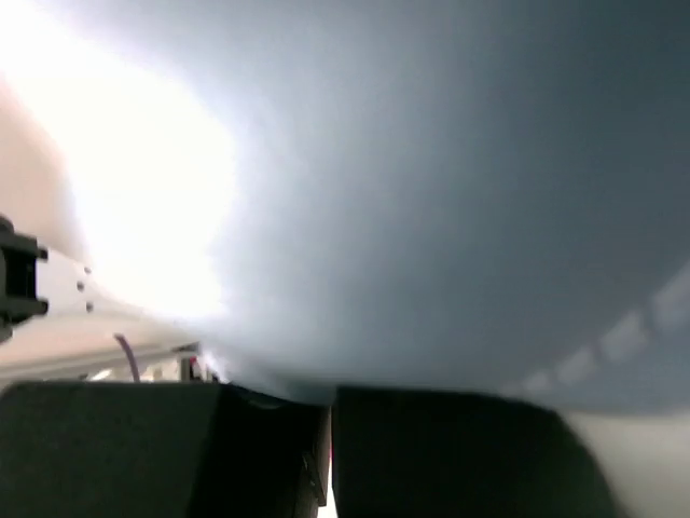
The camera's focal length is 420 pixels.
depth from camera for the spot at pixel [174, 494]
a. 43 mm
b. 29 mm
b
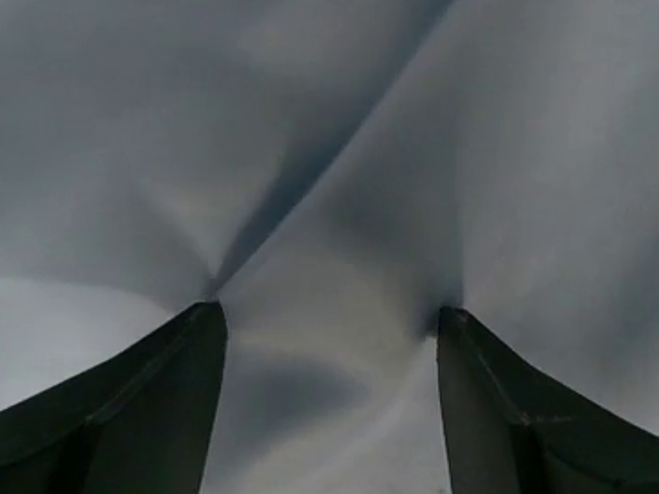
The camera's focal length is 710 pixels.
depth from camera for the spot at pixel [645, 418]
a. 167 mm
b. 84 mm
a
